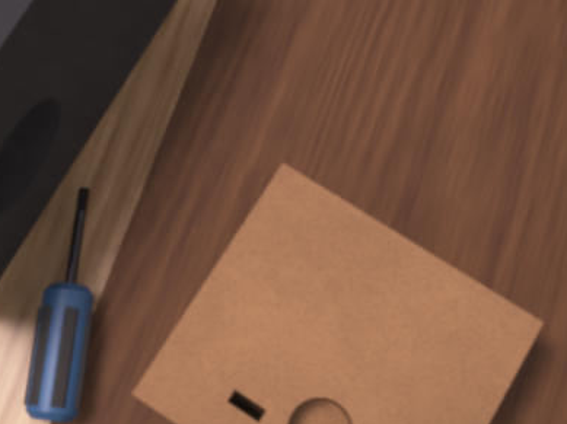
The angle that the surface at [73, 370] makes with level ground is 53°.
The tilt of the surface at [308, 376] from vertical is 90°.
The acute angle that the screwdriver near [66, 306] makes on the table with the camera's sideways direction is 85°.
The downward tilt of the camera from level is 76°.
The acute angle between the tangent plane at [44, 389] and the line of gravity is 84°.
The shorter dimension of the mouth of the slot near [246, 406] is 0.5 cm.
